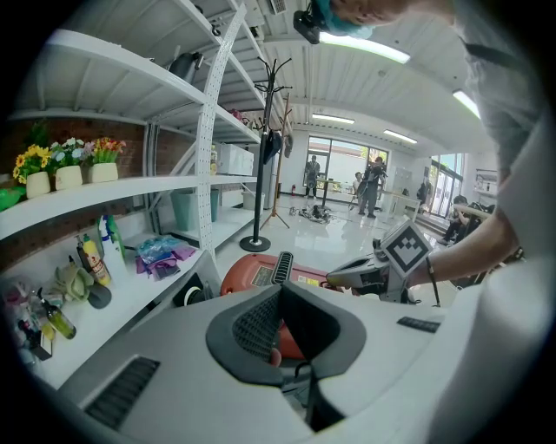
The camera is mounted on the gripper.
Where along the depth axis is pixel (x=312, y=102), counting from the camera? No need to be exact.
260 centimeters
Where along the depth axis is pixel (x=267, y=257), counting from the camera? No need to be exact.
32 centimeters
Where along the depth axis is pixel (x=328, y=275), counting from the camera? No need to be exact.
25 centimeters
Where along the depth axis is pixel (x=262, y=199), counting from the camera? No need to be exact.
174 centimeters
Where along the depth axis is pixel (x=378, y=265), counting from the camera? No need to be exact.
19 centimeters
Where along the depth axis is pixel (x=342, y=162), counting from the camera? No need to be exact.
437 centimeters
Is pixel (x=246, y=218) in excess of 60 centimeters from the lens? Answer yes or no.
Yes
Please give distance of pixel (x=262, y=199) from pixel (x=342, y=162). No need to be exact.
415 centimeters
